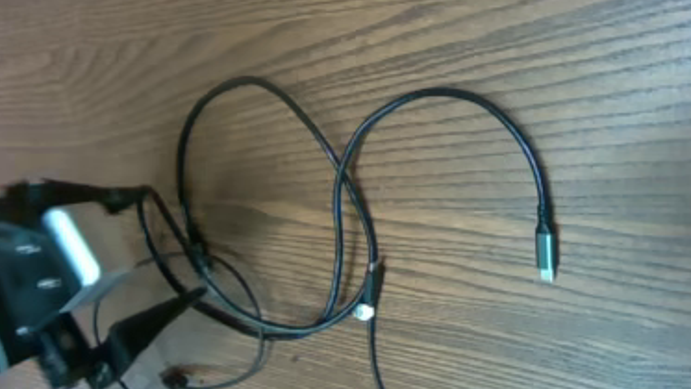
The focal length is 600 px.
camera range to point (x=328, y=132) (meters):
0.396
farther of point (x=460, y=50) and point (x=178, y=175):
point (x=178, y=175)
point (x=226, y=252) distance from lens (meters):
0.465
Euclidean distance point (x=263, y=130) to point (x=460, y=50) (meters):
0.155
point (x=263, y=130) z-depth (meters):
0.427
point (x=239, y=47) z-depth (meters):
0.430
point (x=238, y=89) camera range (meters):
0.435
